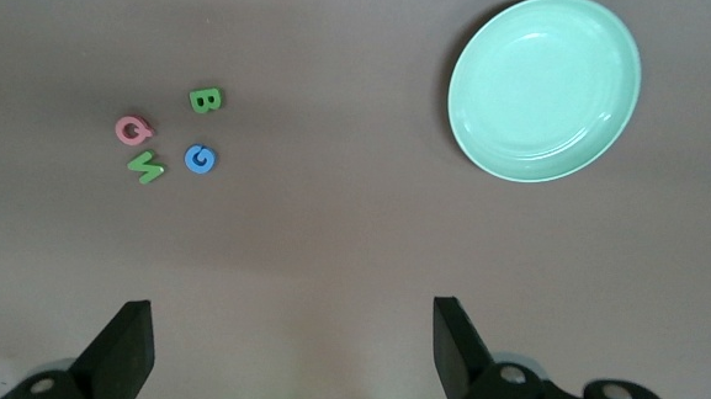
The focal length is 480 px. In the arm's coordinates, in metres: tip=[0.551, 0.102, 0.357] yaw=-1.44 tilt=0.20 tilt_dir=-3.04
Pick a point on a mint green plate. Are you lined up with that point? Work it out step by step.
Mint green plate: pixel (545, 94)
Where the gripper would land: (312, 85)
Offset right in the image: about 0.250 m
Offset up in the image: about -0.013 m
Image right, in the arm's axes = (cos(yaw), sin(yaw)) = (cos(-1.44), sin(-1.44)) = (0.130, -0.991)
Image up, in the arm's axes = (-sin(yaw), cos(yaw)) = (0.991, 0.130)
Move = offset right * image right + offset up * image up = 0.250 * (0.130, -0.991) + (-0.013) * (0.991, 0.130) = (0.020, -0.249) m
New position = tip + move = (0.551, 0.102) + (0.020, -0.249) = (0.571, -0.147) m
Distance to move = sqrt(0.020^2 + (-0.249)^2) = 0.250 m
Lined up (within 0.02 m)? 0.250 >= 0.02, so no
